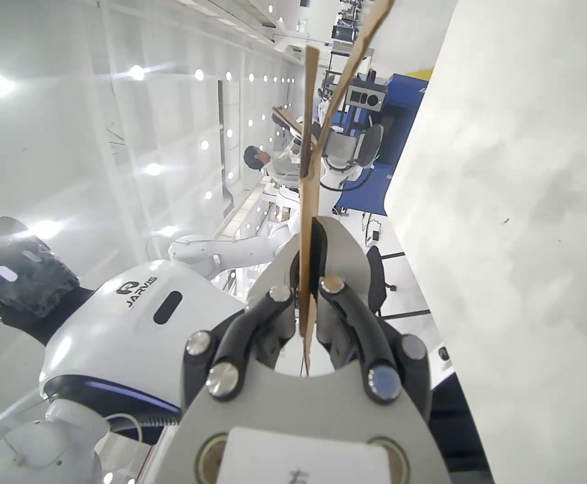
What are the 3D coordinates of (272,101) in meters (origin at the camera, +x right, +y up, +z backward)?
(-0.880, 4.086, -6.733)

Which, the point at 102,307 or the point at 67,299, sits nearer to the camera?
the point at 102,307

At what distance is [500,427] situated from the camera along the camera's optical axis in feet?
0.750

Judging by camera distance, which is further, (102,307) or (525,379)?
(102,307)

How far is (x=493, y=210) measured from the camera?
0.315 m

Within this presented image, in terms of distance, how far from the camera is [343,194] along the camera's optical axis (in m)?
1.216

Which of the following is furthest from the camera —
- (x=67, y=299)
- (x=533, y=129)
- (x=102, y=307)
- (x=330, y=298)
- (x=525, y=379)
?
(x=67, y=299)

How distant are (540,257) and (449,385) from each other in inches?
27.20

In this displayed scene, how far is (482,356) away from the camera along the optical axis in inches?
11.03

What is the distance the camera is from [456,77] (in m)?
0.462

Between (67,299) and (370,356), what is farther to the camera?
(67,299)

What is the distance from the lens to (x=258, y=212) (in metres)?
6.389

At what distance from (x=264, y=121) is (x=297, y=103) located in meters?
1.199

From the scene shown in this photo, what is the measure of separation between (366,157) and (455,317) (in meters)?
0.289

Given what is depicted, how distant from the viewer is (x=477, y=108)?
1.260 ft

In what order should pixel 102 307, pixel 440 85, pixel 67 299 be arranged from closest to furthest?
pixel 102 307
pixel 67 299
pixel 440 85

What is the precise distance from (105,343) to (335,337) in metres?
0.402

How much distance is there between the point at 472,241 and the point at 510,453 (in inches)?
10.50

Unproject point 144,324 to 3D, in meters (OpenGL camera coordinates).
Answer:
(-0.251, -0.148, -0.337)

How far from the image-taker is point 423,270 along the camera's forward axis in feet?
1.514

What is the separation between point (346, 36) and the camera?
541.5 cm

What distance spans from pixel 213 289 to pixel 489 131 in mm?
580

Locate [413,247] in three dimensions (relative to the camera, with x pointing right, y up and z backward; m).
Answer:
(0.266, -0.036, -0.517)
